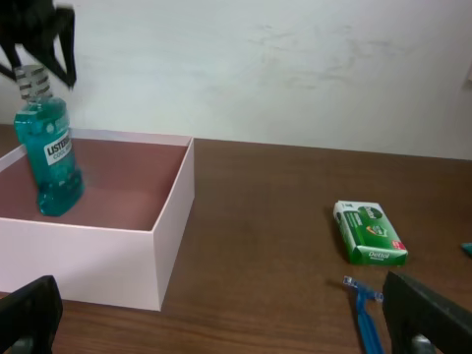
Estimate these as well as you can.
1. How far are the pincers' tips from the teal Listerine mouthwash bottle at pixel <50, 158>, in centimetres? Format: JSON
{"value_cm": 33}
